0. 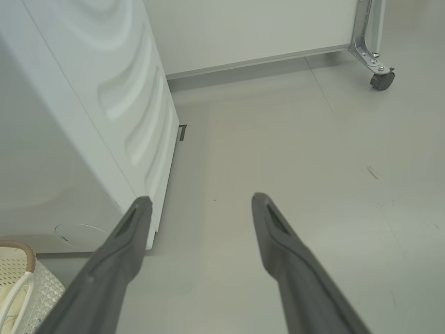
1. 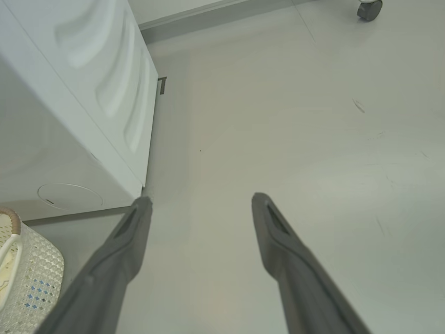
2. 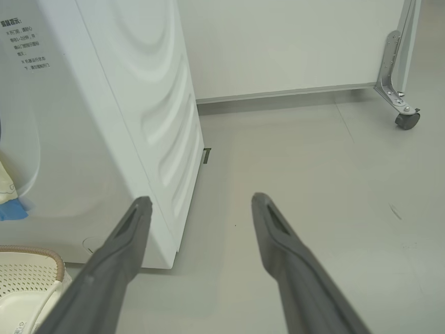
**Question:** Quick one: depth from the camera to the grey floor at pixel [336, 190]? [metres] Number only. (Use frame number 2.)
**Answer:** 0.621

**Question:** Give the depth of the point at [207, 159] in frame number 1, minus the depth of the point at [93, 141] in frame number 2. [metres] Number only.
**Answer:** 0.250

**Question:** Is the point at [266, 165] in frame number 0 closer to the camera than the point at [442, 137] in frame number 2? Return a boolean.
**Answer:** True

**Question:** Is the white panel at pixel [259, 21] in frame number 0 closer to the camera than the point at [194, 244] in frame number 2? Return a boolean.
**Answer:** False

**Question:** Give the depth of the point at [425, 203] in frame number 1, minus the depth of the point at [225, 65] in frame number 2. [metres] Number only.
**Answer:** -0.401

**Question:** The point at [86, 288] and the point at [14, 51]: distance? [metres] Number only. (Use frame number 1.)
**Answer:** 0.282

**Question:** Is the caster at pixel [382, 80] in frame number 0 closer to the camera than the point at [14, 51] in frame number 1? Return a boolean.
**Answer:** False

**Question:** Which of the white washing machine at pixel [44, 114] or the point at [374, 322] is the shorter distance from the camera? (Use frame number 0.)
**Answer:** white washing machine at pixel [44, 114]

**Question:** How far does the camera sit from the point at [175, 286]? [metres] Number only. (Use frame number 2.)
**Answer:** 0.490

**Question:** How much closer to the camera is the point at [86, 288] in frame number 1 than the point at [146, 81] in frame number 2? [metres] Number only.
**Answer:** 0.328

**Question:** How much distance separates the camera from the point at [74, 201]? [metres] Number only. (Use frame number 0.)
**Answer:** 0.359

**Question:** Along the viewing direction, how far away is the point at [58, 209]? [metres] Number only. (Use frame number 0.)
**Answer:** 0.373

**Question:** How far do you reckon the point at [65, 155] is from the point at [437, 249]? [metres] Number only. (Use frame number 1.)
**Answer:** 0.537

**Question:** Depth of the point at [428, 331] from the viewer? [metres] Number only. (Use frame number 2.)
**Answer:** 0.391

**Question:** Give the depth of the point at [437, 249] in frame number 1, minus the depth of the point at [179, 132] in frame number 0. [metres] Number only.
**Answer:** -0.388

